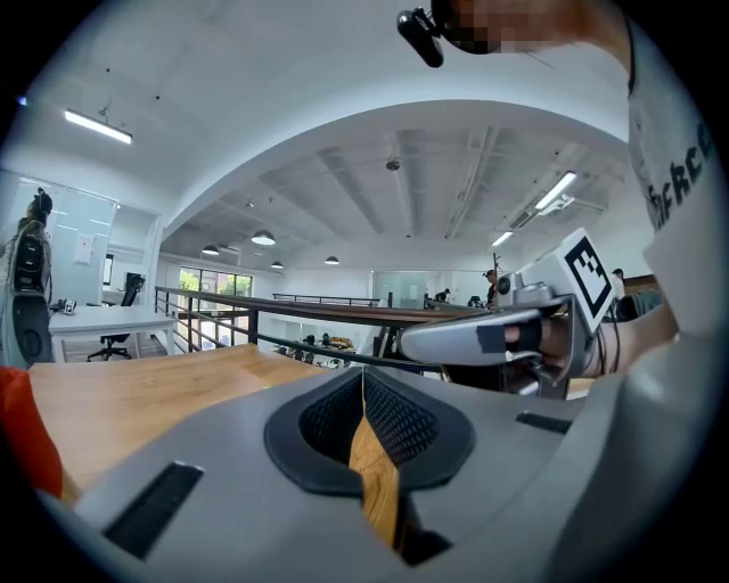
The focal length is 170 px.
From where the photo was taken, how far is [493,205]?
11.194ft

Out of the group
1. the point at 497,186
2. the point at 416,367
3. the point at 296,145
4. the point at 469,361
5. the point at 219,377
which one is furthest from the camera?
the point at 497,186

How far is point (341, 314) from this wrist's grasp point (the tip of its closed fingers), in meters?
0.655

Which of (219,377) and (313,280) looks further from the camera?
(313,280)

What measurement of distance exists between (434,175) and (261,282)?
22.450ft

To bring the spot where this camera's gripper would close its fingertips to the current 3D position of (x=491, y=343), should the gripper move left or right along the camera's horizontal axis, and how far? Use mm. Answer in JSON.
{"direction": "right", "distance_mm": 79}

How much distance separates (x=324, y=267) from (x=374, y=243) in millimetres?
2005

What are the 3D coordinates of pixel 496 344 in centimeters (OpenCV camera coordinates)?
(9.0, 4.0, 9.4)

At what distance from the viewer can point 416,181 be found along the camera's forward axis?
3.177 metres

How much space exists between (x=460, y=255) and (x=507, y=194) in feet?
8.391

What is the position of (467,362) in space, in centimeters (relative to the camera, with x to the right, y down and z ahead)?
(7.1, 5.2, 9.8)

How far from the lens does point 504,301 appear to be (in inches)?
5.56

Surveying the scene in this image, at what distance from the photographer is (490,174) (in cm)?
252.0

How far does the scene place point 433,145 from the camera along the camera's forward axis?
2.167 meters

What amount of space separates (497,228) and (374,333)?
493.7 centimetres

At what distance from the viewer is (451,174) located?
9.242ft

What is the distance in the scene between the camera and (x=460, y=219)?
4.051 meters

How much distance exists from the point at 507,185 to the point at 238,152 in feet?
15.001

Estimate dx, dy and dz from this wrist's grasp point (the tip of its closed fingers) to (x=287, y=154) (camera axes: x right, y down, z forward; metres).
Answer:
(-0.593, -1.101, 1.001)

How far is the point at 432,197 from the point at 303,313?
4118 mm

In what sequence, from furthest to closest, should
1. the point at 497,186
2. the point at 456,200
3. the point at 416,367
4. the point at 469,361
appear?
the point at 456,200 → the point at 497,186 → the point at 416,367 → the point at 469,361

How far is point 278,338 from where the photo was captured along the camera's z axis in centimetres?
91.7

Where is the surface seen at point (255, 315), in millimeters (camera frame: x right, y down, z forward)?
(-682, 201, 1002)

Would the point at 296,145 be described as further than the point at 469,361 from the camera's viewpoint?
Yes

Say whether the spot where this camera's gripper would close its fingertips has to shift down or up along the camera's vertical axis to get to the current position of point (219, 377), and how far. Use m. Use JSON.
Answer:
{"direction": "down", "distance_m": 0.244}

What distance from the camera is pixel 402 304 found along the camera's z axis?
564.0cm

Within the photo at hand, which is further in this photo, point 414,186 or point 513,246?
point 513,246
